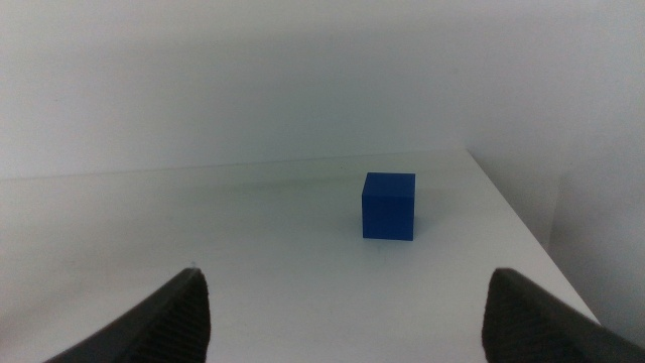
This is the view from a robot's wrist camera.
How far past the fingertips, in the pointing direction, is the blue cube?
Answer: 319 mm.
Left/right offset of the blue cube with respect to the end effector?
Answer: 59 mm to the right.
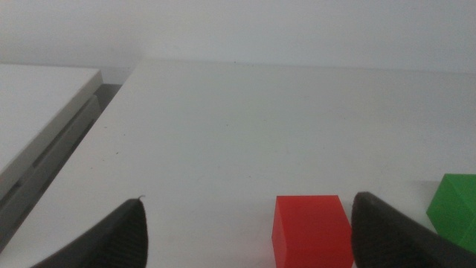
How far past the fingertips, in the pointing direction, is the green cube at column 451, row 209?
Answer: 138 mm.
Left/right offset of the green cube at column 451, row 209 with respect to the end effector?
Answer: 175 mm to the right.
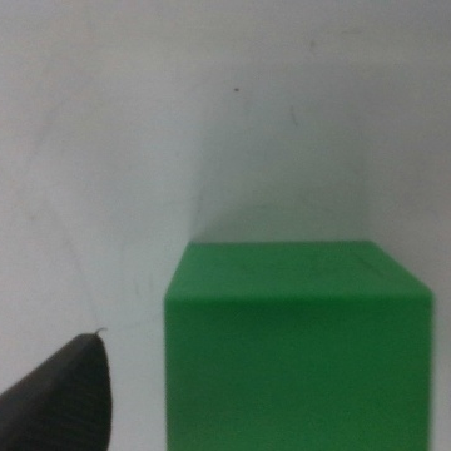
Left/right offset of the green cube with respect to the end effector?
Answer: 2 mm to the right.
